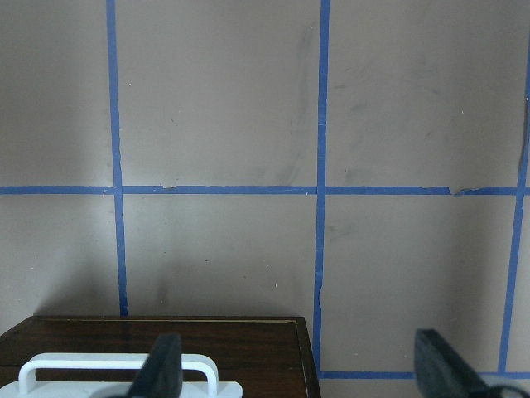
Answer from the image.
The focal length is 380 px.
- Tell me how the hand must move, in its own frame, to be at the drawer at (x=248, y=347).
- 3.2 cm left; 12.4 cm down; 24.2 cm forward
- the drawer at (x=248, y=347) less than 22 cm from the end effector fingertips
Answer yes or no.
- No
